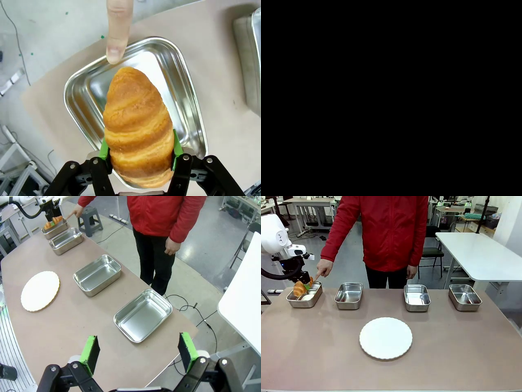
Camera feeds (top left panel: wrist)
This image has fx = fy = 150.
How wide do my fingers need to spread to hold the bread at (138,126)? 5.3 centimetres
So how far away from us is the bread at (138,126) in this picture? 10.3 centimetres
